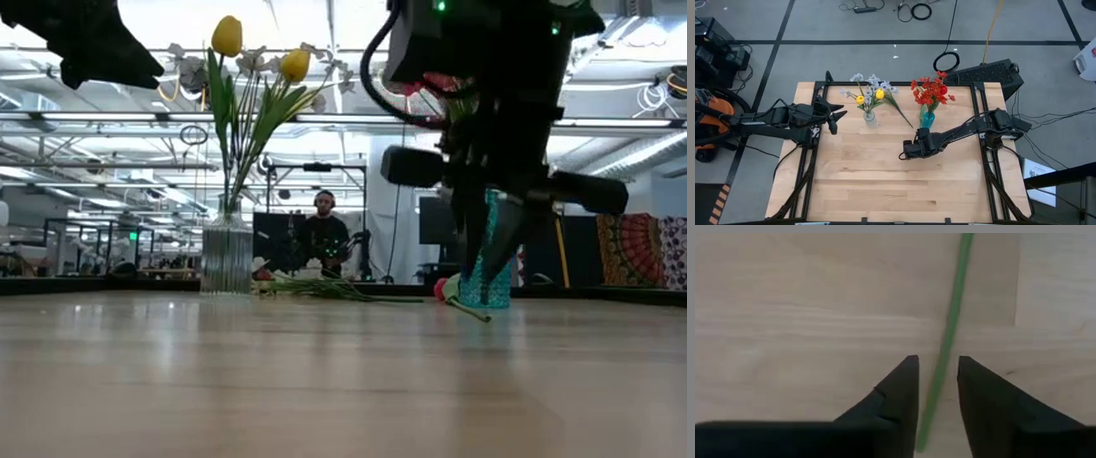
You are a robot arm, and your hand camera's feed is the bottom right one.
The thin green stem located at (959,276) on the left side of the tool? No
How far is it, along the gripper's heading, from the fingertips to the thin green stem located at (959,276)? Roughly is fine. Roughly 0.04 metres
